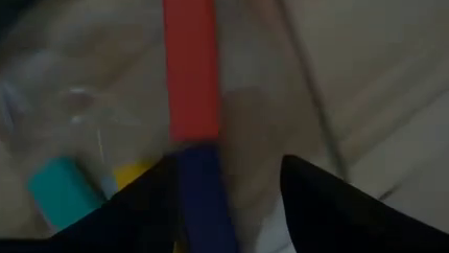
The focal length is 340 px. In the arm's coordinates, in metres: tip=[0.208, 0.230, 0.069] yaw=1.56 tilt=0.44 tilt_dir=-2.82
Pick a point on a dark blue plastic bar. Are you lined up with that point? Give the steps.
Dark blue plastic bar: at (207, 227)
Spot straight below the gripper: (243, 159)
Offset right in the picture ≈ -0.018 m
Offset up in the picture ≈ -0.032 m
Picture right, in the arm's axes = (cos(yaw), sin(yaw)) = (cos(1.56), sin(1.56)) = (0.011, 1.000)
Picture up, in the arm's axes = (-sin(yaw), cos(yaw)) = (-1.000, 0.011)
Move = offset right × picture right + offset up × picture up = -0.018 × (0.011, 1.000) + (-0.032) × (-1.000, 0.011) = (0.032, -0.018) m
Target = tip + move = (0.208, 0.230) + (0.032, -0.018) = (0.240, 0.212) m
Distance to move = √(0.032² + (-0.018)²) = 0.037 m
Lined up (within 0.02 m)? 0.037 ≥ 0.02, so no
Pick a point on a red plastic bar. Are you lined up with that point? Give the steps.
Red plastic bar: at (190, 60)
Spot straight below the gripper: (243, 159)
Offset right in the picture ≈ -0.025 m
Offset up in the picture ≈ 0.049 m
Picture right, in the arm's axes = (cos(yaw), sin(yaw)) = (cos(1.56), sin(1.56)) = (0.011, 1.000)
Picture up, in the arm's axes = (-sin(yaw), cos(yaw)) = (-1.000, 0.011)
Move = offset right × picture right + offset up × picture up = -0.025 × (0.011, 1.000) + 0.049 × (-1.000, 0.011) = (-0.049, -0.024) m
Target = tip + move = (0.208, 0.230) + (-0.049, -0.024) = (0.159, 0.206) m
Distance to move = √((-0.049)² + (-0.024)²) = 0.055 m
Lined up (within 0.02 m)? 0.055 ≥ 0.02, so no
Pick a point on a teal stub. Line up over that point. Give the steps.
Teal stub: at (64, 188)
Spot straight below the gripper: (243, 159)
Offset right in the picture ≈ -0.093 m
Offset up in the picture ≈ -0.015 m
Picture right, in the arm's axes = (cos(yaw), sin(yaw)) = (cos(1.56), sin(1.56)) = (0.011, 1.000)
Picture up, in the arm's axes = (-sin(yaw), cos(yaw)) = (-1.000, 0.011)
Move = offset right × picture right + offset up × picture up = -0.093 × (0.011, 1.000) + (-0.015) × (-1.000, 0.011) = (0.014, -0.093) m
Target = tip + move = (0.208, 0.230) + (0.014, -0.093) = (0.222, 0.137) m
Distance to move = √(0.014² + (-0.093)²) = 0.094 m
Lined up before the move (within 0.02 m)? 0.094 ≥ 0.02, so no
